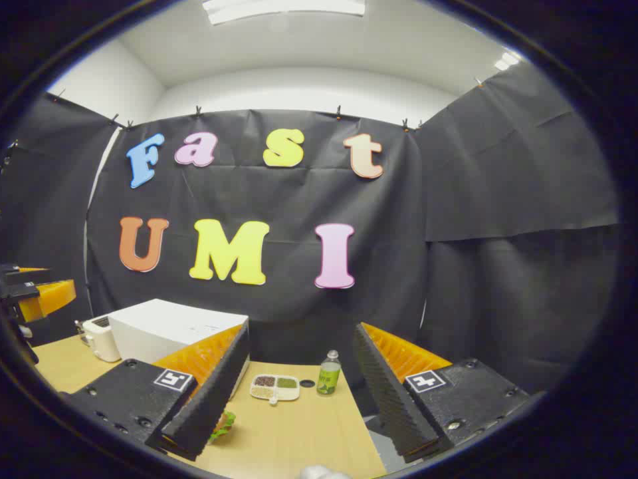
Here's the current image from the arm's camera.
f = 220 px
Compute the depth of the microwave at (169, 328) in camera coordinates. Roughly is fine. Tell me briefly. Roughly 18 in from the viewpoint.
Say which is more distant from the camera: the spot at (323, 112) or the green bottle at (328, 375). Answer in a sentence. The more distant is the spot at (323, 112).
I want to know how far the spot at (159, 329) is from the camera. Roughly is fine. Answer in a sentence. I'd estimate 17 in.
Estimate the camera's range to the spot at (220, 94). Roughly is fine. Tell me briefly. 39 in from the camera.
Is the spot at (294, 178) less than 16 in out from the lens? Yes or no? No
What's the z-distance of the spot at (440, 192) from the camera? Roughly is fine. Answer in a sentence. It's roughly 34 in from the lens.
